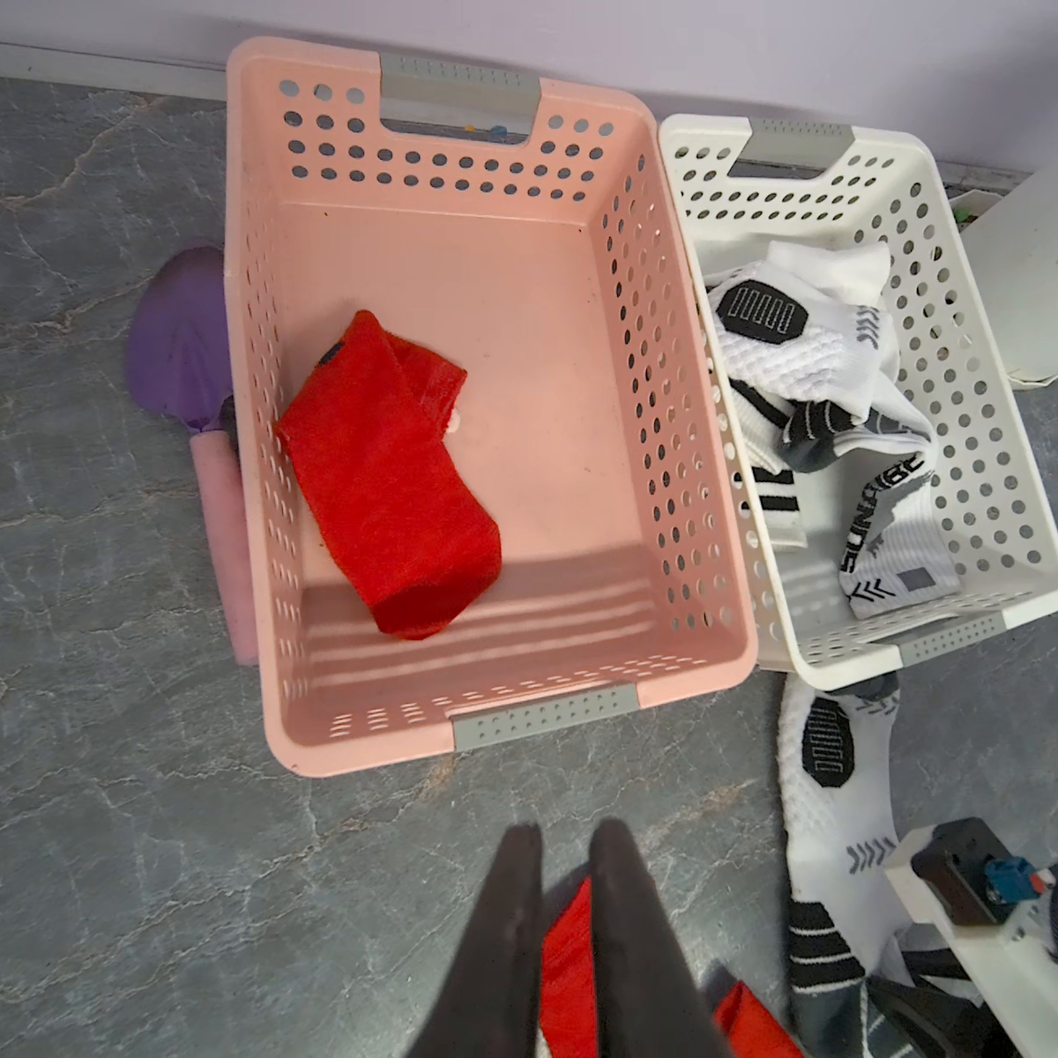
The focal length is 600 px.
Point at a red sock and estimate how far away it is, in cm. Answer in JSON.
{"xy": [409, 531], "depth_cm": 29.6}
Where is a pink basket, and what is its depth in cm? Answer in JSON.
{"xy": [509, 251], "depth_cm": 37.2}
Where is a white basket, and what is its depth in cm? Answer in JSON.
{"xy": [874, 192], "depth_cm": 41.4}
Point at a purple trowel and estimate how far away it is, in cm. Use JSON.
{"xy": [180, 332], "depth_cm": 28.9}
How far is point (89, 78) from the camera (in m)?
0.326
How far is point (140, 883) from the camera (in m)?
0.259
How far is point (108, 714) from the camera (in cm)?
26.8
